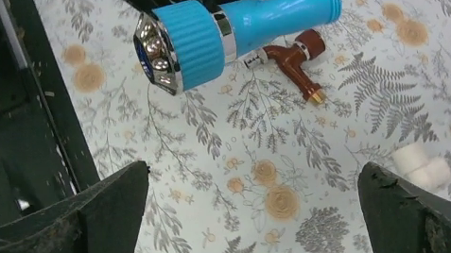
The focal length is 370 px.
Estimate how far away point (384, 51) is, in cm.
52.1
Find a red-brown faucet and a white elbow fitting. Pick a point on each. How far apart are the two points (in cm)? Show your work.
Red-brown faucet: pixel (308, 45), depth ≈ 47.8 cm
White elbow fitting: pixel (424, 172), depth ≈ 42.9 cm
Offset in the image plane ≈ 20.3 cm
Depth offset = 47.8 - 42.9 = 4.9 cm
Total distance = sqrt(offset in the image plane^2 + depth offset^2) = sqrt(20.3^2 + 4.9^2) = 20.9 cm
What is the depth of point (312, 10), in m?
0.162
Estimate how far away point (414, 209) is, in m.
0.098
